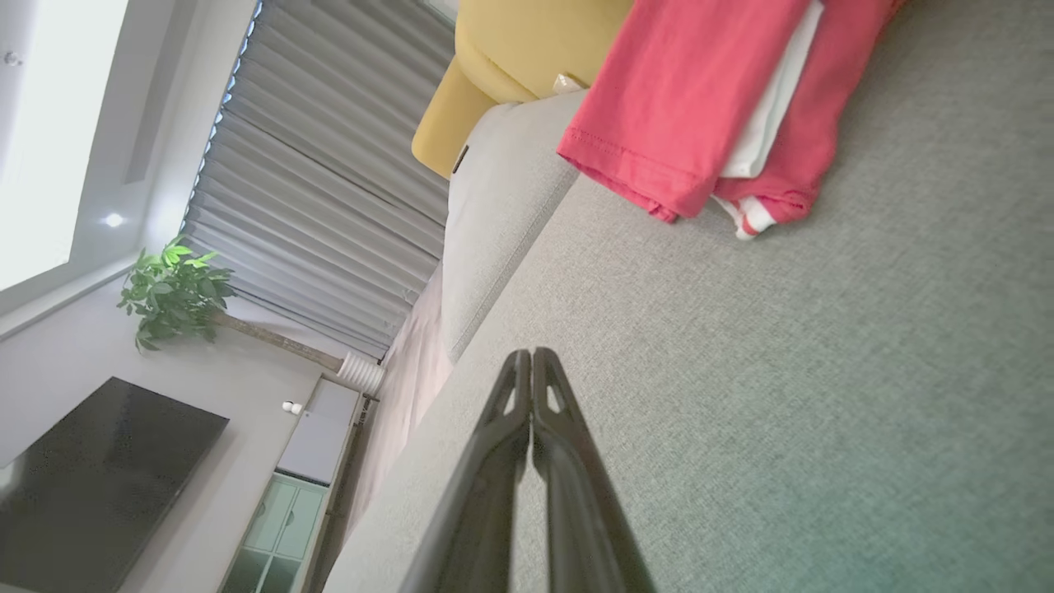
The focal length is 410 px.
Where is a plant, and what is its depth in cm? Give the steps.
Position in the image: (174, 291)
Edges: (152, 350), (192, 256)
Size in pixels = sqrt((192 - 152)^2 + (350 - 256)^2) = 102 px
Actual size ≈ 76.3 cm
Distance = focal length * actual size / size in pixels = 410 * 76.3 / 102 = 306.7 cm
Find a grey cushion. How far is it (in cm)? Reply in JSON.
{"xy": [510, 182], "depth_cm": 74.8}
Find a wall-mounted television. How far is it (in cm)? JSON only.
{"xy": [93, 484], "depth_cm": 189.9}
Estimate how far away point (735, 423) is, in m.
0.150
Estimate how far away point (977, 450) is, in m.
0.097
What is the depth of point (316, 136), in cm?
336.6
